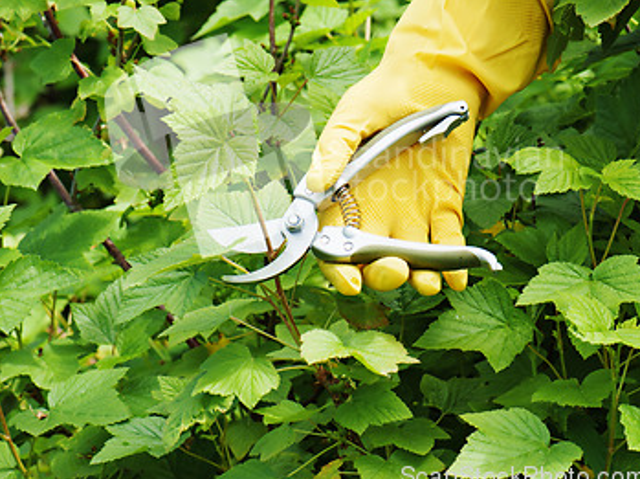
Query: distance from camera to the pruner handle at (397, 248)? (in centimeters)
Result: 89.5 cm
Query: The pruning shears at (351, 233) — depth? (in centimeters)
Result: 89.7 cm
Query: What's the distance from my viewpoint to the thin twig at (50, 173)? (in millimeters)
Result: 1066 mm
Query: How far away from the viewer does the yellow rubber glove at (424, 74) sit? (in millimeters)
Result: 977 mm
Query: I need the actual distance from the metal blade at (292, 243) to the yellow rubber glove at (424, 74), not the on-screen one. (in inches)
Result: 7.2 in
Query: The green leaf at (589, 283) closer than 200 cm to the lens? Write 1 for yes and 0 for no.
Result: 1
